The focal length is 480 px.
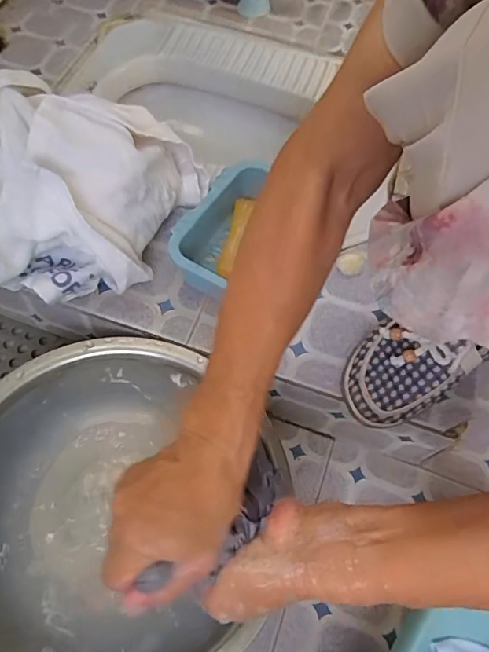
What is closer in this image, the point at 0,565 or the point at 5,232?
the point at 0,565

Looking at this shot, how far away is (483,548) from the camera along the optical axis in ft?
0.91

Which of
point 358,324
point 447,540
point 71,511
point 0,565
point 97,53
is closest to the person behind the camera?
point 447,540

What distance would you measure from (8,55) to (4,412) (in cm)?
57.1

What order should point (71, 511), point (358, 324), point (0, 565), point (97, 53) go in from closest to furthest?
point (0, 565)
point (71, 511)
point (358, 324)
point (97, 53)

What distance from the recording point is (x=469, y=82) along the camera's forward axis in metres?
0.16

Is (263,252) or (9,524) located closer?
(263,252)

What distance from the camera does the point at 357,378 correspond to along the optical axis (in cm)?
47.5

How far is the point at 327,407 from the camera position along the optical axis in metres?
0.52

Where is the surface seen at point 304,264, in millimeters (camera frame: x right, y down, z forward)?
(40, -41, 344)

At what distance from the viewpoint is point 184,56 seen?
0.78 meters

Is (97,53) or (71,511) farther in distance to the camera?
(97,53)

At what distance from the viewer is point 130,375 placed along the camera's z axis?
0.50 metres

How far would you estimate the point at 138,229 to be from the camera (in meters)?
0.51

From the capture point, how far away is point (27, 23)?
76.0 centimetres

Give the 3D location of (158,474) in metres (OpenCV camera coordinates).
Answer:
(-0.058, 0.100, 0.307)

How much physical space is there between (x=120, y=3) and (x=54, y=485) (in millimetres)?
787

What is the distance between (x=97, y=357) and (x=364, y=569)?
33.2 cm

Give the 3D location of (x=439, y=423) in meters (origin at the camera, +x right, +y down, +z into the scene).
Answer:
(0.192, 0.101, 0.484)

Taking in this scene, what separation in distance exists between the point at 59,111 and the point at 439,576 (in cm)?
51.6

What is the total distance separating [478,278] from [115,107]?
1.534ft

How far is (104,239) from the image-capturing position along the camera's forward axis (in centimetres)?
46.0

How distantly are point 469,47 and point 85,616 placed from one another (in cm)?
45.7
